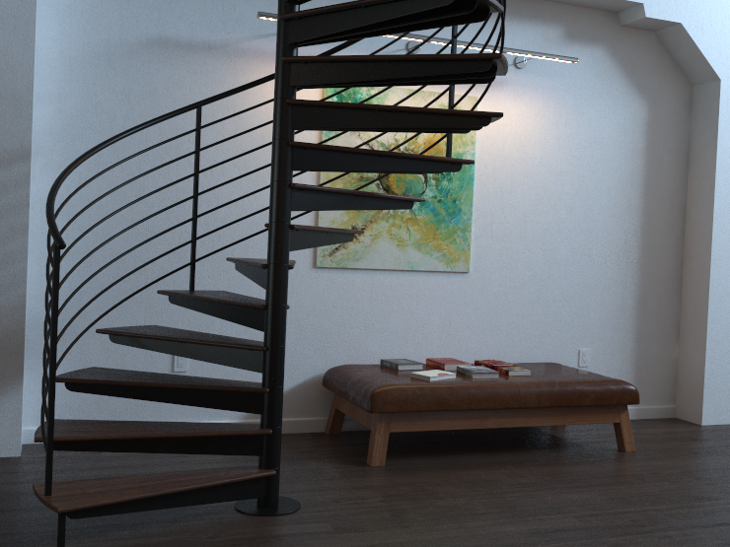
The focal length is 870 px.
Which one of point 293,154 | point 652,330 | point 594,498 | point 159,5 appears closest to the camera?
point 293,154

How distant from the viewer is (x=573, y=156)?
6.22 meters

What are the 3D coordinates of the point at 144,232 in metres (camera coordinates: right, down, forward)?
(-1.30, -0.25, 5.25)

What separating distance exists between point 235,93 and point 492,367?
2.32 meters

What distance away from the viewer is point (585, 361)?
6.32 metres

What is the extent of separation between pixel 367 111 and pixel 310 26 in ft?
1.48

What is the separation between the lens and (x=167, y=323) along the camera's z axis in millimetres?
5314

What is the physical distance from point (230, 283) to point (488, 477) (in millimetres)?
1964

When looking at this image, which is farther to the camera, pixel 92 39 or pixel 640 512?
pixel 92 39

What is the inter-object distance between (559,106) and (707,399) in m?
2.42

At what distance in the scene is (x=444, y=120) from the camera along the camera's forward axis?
401cm

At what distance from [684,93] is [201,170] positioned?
3.81 metres

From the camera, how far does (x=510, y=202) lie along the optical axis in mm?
6060

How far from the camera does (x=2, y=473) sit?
14.6 feet

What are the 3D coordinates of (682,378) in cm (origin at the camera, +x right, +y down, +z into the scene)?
(241, 80, 656)

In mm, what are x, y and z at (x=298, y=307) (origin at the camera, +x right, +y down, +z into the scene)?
(-421, 219, 5582)

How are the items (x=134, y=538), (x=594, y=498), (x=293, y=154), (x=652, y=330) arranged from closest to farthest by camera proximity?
(x=134, y=538)
(x=293, y=154)
(x=594, y=498)
(x=652, y=330)

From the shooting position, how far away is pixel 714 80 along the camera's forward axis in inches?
249

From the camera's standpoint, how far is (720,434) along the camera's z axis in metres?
6.06

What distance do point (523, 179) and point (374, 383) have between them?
201 centimetres

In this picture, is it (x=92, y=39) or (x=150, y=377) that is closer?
(x=150, y=377)

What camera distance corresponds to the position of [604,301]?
636cm

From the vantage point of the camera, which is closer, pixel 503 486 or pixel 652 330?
pixel 503 486
